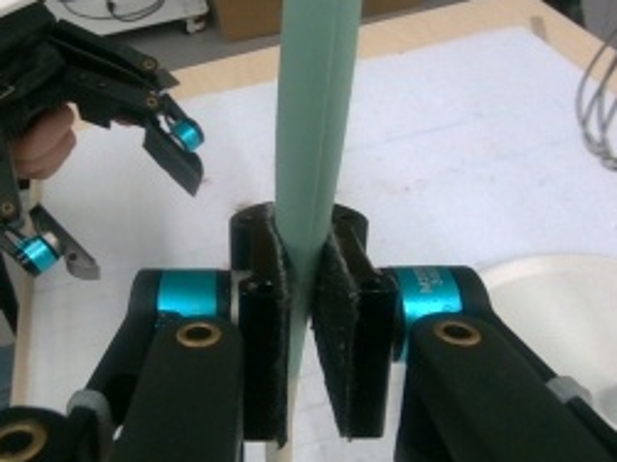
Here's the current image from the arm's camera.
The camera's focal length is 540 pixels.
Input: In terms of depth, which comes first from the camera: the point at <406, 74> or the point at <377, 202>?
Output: point at <377, 202>
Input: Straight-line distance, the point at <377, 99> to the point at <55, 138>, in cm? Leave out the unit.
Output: 31.8
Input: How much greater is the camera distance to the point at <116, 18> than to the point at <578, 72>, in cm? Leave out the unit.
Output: 137.0
